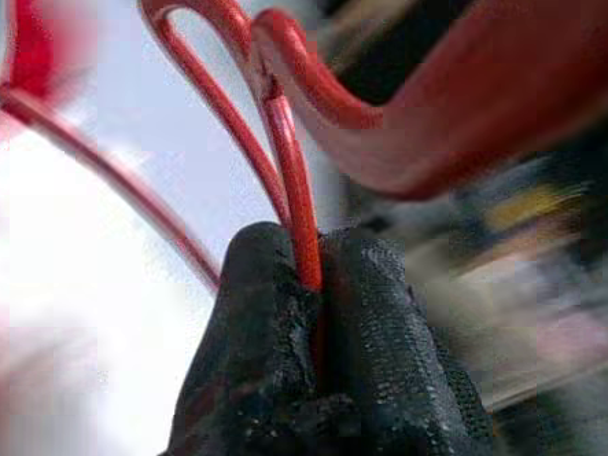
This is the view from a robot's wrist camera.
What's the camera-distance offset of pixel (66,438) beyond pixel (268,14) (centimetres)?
18.9 cm behind.
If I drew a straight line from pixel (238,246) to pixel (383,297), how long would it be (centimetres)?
Around 2.2 cm.
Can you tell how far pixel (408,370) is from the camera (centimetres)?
About 6.1 cm.
